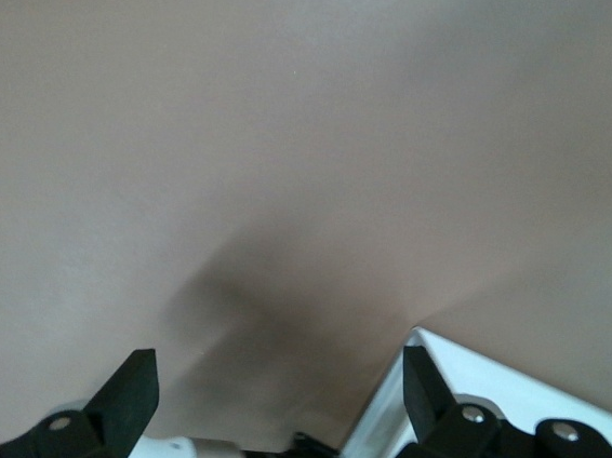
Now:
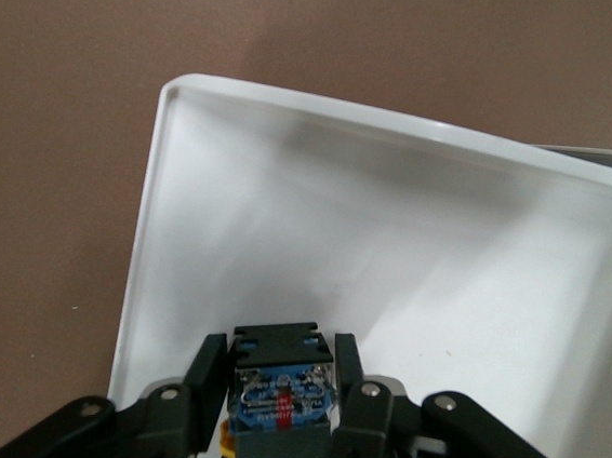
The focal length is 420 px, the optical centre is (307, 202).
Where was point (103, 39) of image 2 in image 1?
[241, 247]
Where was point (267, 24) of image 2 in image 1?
[314, 253]
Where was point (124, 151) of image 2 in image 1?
[238, 293]
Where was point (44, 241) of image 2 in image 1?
[194, 321]
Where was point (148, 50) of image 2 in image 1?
[259, 255]
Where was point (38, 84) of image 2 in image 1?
[210, 260]
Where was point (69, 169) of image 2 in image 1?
[213, 295]
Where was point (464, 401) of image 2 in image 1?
on the gripper
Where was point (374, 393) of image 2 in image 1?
on the gripper
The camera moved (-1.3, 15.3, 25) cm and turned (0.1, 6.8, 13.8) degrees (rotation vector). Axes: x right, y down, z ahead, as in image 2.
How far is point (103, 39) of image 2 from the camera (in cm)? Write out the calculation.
In image 1: (241, 247)
Lens distortion: small
With the camera's turn undone = (241, 247) rotated by (-0.1, -6.8, -13.8) degrees = (202, 270)
Disparity in y = 270 - 39 = 231 px
Pixels from centre = 270 - 202 = 68 px
Depth = (focal length × move down - pixels from centre × move ahead) / disparity = (420 × 15.3 - 68 × 25) / 231 = (6426 - 1700) / 231 = 4726 / 231 = 20.5 cm
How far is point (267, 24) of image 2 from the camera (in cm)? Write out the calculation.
In image 1: (314, 253)
Lens distortion: small
With the camera's turn undone = (314, 253) rotated by (-0.1, -6.8, -13.8) degrees = (277, 257)
Disparity in y = 257 - 24 = 233 px
Pixels from centre = 257 - 202 = 55 px
Depth = (focal length × move down - pixels from centre × move ahead) / disparity = (420 × 15.3 - 55 × 25) / 233 = (6426 - 1375) / 233 = 5051 / 233 = 21.7 cm
